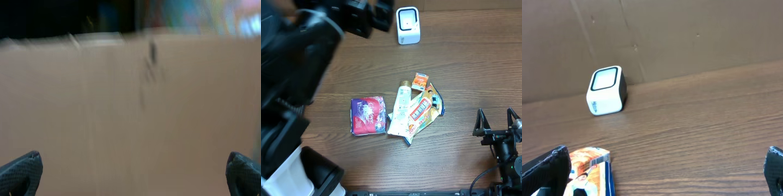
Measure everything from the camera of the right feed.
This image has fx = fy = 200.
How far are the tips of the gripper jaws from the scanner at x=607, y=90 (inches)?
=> Approximately 17.7 in
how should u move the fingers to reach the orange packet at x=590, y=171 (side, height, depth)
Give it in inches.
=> 4.4 in left, 6.7 in down and 5.6 in forward
